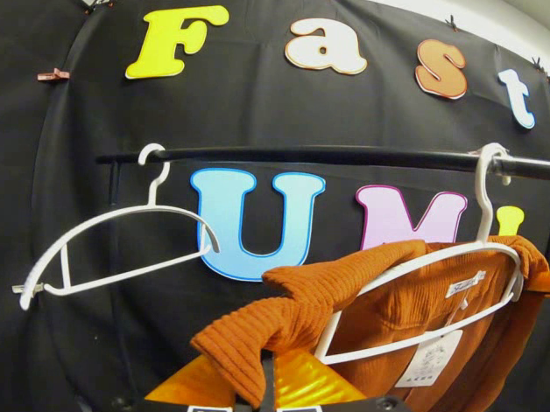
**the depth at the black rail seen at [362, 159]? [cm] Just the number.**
23.9

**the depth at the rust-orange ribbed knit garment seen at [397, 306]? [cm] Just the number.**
18.6

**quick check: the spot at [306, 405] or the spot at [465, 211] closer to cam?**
spot at [306, 405]

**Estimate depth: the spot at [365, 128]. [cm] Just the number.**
71.0

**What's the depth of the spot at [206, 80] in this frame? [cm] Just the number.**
69.0

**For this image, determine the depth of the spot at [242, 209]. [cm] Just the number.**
70.3

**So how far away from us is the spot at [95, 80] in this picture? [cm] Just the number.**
66.8

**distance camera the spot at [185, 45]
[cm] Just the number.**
68.0

